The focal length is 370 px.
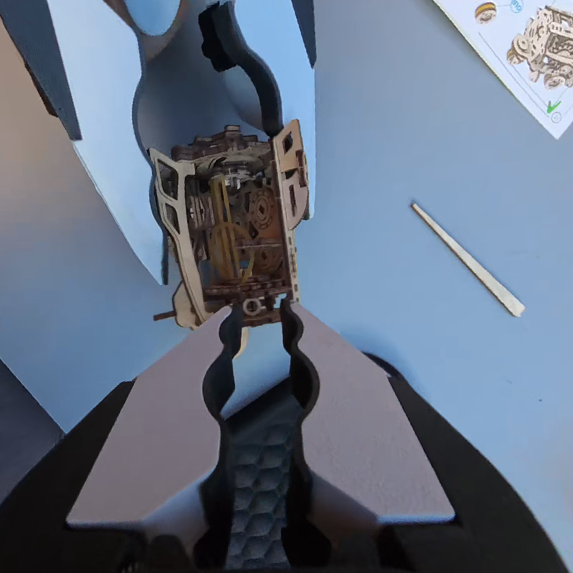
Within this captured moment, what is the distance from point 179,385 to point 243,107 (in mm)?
163

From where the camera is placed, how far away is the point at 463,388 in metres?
0.26

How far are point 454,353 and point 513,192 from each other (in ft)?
0.36

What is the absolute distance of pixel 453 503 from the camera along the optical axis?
6.3 centimetres

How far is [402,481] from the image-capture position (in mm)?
67

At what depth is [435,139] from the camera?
9.87 inches

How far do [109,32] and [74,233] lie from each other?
123 millimetres

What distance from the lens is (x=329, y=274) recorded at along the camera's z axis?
0.24 metres

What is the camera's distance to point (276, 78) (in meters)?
0.17

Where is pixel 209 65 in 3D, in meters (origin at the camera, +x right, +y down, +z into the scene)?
(-0.044, -0.121, 0.230)

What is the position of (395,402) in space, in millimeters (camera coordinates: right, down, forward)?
(25, 28, 86)

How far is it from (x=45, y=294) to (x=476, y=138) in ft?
0.92

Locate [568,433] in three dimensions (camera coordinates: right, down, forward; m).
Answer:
(0.203, 0.108, 0.268)

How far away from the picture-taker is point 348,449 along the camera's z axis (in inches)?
2.87

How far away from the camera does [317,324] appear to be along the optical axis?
117 mm

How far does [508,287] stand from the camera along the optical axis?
26.0 centimetres
